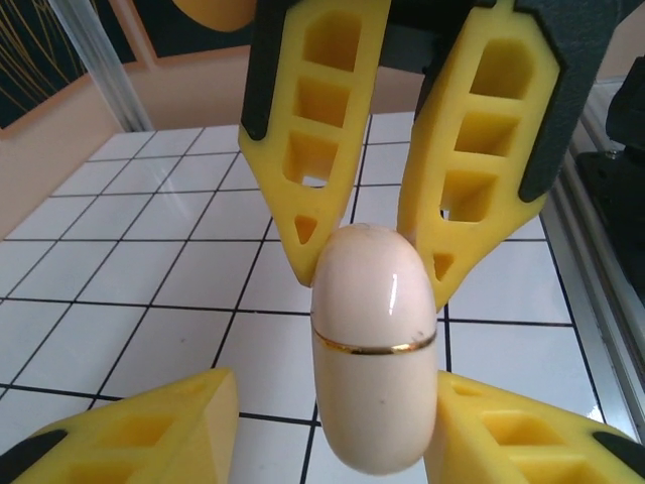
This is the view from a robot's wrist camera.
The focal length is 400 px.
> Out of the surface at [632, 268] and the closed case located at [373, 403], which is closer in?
closed case located at [373, 403]
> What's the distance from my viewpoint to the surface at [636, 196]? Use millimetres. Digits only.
367
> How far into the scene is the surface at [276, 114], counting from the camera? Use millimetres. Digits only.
82
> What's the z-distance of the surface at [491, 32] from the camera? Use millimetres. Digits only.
75
